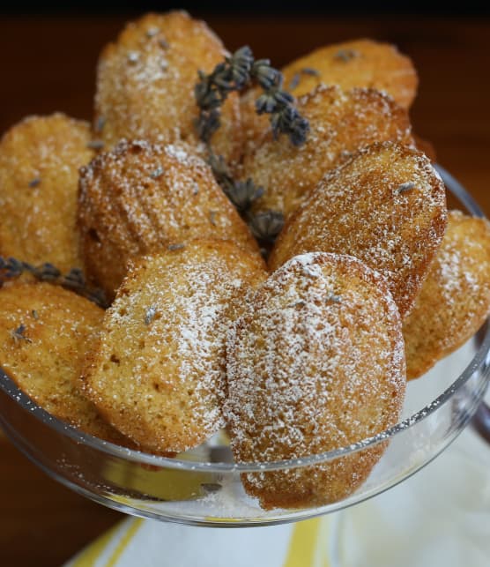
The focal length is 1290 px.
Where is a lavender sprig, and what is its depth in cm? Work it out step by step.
Position in the image: (237, 81)
Edge pixels: (199, 80), (307, 120)
Apparent size = sqrt((307 - 199)^2 + (120 - 80)^2) = 115 px
Physical size ≈ 3.6 cm
Distance = focal length * physical size / apparent size = 1290 * 3.6 / 115 = 40.4 cm
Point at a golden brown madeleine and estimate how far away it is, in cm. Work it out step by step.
Position in the image: (314, 377)
Edge pixels: (287, 506), (338, 256)
Apparent size = sqrt((338 - 287)^2 + (506 - 256)^2) = 255 px
Physical size ≈ 6.7 cm
Distance = focal length * physical size / apparent size = 1290 * 6.7 / 255 = 33.9 cm
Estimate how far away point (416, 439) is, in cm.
35.2
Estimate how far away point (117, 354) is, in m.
0.354
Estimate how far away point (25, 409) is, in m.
0.352
